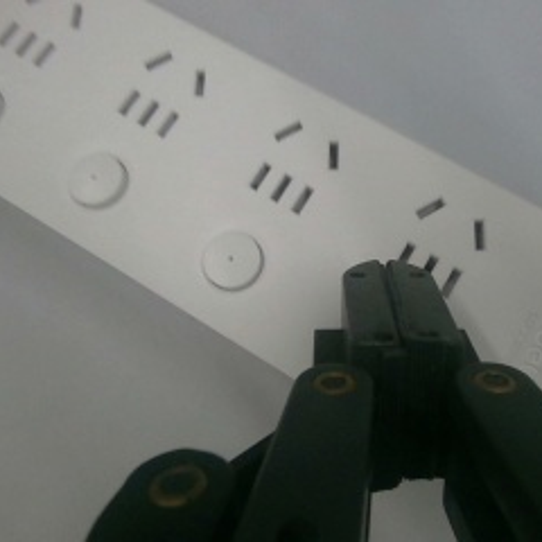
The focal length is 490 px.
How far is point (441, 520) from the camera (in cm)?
13.5
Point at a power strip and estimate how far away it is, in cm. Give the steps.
Location: (195, 165)
Opposite edges: (191, 312), (309, 89)
Apparent size = sqrt((309 - 191)^2 + (312 - 89)^2) = 252 px
Real size ≈ 6.6 cm
Distance from the camera = focal length * real size / apparent size = 490 * 6.6 / 252 = 12.8 cm
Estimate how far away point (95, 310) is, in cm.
15.1
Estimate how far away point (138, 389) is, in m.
0.146
